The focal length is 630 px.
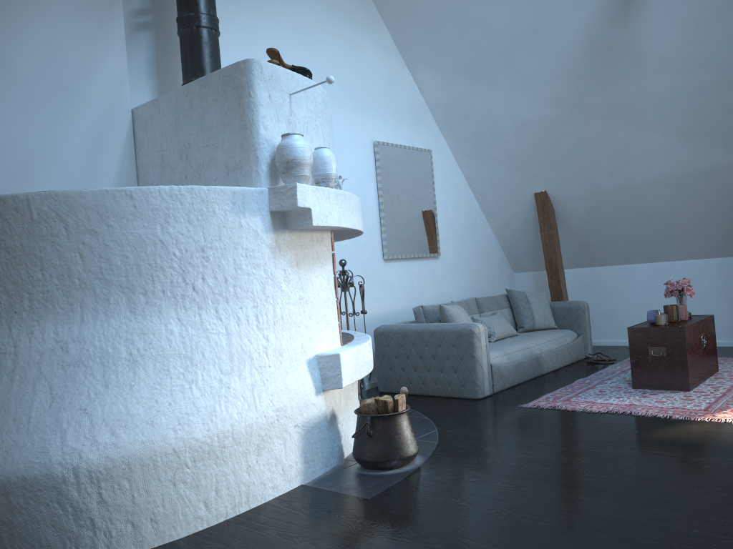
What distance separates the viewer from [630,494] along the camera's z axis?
2.84 metres

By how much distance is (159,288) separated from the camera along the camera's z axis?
3.05m

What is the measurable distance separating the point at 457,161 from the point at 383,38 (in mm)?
1689

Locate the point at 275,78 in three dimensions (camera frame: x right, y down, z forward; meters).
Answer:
(-0.51, -1.10, 3.56)

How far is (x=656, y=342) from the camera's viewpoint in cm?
491

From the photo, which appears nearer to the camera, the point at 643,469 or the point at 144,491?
the point at 144,491

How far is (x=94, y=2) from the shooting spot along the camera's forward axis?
159 inches

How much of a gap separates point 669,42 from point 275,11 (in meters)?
3.40

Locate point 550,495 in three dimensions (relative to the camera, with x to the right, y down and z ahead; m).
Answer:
(0.84, 1.01, 2.91)

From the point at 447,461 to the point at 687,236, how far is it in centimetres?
462

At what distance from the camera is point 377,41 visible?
21.3 ft

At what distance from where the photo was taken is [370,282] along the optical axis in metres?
6.17

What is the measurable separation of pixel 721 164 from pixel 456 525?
499cm

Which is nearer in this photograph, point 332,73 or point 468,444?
point 468,444

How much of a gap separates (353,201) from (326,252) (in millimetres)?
382

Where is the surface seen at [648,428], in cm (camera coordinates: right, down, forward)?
(172, 94, 387)

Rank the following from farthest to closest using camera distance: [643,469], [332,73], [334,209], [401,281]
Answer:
[401,281]
[332,73]
[334,209]
[643,469]

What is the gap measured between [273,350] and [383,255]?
314cm

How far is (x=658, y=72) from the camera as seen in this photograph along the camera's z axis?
224 inches

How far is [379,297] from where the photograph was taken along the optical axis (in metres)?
6.26

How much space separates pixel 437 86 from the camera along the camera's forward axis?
686 cm

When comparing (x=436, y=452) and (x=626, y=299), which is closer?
(x=436, y=452)

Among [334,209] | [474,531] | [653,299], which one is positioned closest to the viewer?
[474,531]
